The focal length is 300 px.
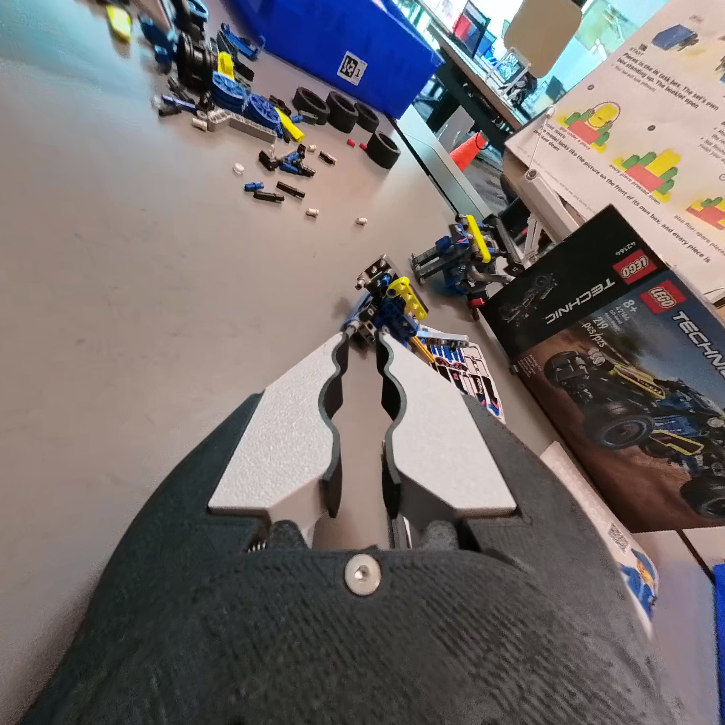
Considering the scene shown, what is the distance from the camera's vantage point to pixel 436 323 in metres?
0.288

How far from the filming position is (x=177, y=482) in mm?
68

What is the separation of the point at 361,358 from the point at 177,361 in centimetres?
11.0

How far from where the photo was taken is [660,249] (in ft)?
1.013

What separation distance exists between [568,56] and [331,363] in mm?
6959

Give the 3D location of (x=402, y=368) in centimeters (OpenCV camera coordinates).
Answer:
(1.4, 0.2, 10.6)

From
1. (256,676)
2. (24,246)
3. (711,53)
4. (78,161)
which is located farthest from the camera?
(711,53)

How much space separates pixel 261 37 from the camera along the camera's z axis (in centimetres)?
34.1

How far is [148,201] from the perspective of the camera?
181 mm

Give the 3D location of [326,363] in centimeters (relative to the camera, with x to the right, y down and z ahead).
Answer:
(-1.3, 0.0, 10.8)

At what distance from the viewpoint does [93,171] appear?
171 millimetres

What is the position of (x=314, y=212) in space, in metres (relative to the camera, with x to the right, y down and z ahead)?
(-0.041, -0.129, 0.261)

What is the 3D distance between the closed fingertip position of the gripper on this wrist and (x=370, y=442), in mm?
68

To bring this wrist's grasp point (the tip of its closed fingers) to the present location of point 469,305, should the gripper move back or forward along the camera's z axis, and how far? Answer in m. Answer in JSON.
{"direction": "forward", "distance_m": 0.188}

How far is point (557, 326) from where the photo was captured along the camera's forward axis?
286 millimetres

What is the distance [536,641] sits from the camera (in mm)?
43

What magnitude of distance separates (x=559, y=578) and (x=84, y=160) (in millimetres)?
271

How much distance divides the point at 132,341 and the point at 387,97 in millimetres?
589

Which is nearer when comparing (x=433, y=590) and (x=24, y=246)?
(x=433, y=590)

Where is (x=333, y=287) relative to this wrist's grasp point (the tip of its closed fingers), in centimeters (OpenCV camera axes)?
(-2.2, -4.3, 8.0)

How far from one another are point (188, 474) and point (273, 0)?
0.525 m

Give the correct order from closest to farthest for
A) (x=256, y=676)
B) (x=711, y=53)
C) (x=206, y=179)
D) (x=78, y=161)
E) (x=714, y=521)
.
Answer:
(x=256, y=676), (x=78, y=161), (x=206, y=179), (x=714, y=521), (x=711, y=53)

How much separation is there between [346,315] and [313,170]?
0.170m

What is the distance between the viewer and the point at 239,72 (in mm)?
319

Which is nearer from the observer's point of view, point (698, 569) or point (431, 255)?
point (431, 255)

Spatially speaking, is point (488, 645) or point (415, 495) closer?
point (488, 645)

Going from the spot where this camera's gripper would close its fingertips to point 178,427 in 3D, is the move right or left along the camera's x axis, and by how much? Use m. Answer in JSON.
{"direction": "left", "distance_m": 0.080}
